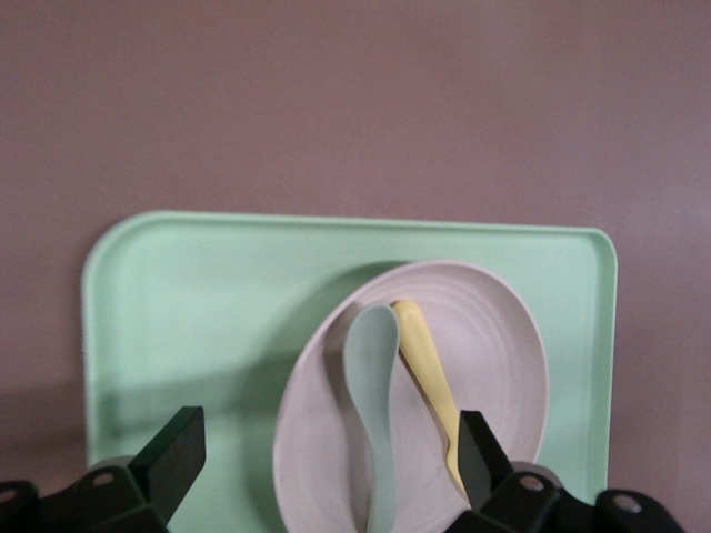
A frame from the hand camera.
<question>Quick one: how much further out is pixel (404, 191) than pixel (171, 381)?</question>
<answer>6.2 cm</answer>
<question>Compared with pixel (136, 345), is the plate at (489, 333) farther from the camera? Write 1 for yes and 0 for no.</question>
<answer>1</answer>
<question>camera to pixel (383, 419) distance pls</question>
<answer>24.8 cm</answer>
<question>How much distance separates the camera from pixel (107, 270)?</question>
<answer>18.6 cm</answer>
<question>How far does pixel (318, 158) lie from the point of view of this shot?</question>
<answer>23.7 cm</answer>
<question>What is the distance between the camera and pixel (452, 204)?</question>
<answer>28.3 cm</answer>
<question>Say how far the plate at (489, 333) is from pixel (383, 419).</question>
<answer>9.2 cm</answer>
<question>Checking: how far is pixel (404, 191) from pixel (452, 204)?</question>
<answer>3.8 cm</answer>
